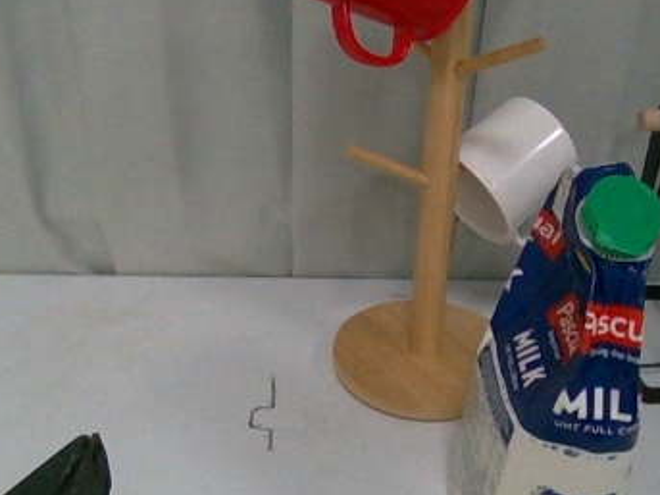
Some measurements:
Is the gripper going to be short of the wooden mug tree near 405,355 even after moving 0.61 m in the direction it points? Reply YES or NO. NO
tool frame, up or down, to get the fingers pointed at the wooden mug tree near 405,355 down
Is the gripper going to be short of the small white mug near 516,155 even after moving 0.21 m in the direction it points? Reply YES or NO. YES
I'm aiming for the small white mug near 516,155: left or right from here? right
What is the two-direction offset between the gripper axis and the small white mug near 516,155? 0.096 m right / 0.092 m down
